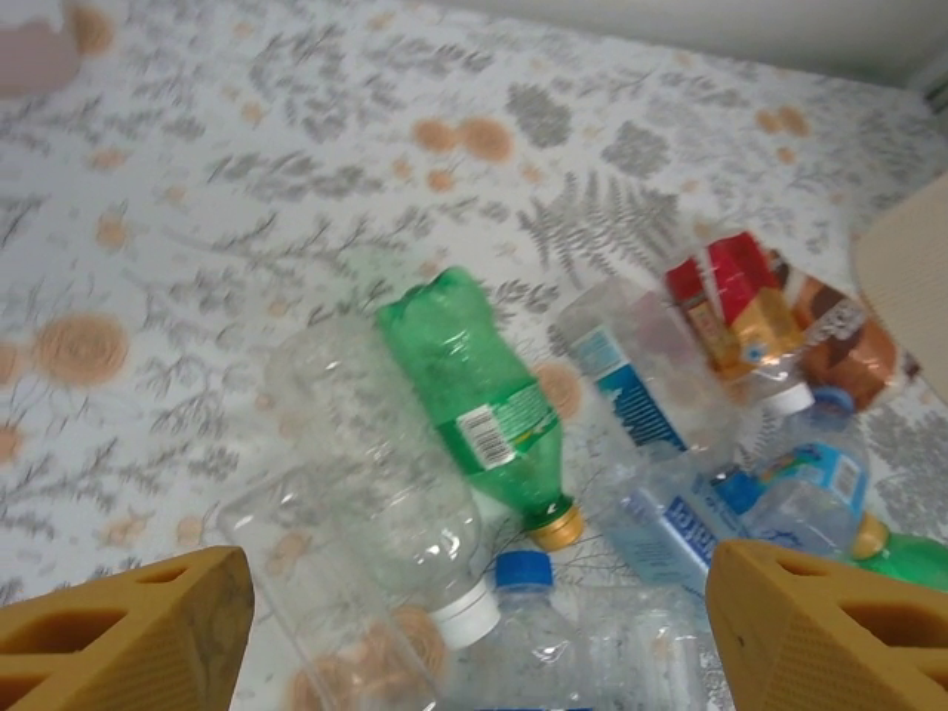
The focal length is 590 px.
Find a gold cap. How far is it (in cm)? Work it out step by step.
Location: (559, 528)
Edge pixels: (539, 544), (582, 518)
Apparent size = √((582 - 539)² + (544 - 518)²) = 50 px
Actual size ≈ 2.7 cm
Depth = focal length · actual size / apparent size = 590 · 2.7 / 50 = 31.9 cm
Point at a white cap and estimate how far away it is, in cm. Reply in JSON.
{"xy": [467, 616], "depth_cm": 26.5}
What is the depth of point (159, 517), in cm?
27.5
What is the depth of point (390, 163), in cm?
39.1
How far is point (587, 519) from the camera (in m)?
0.351
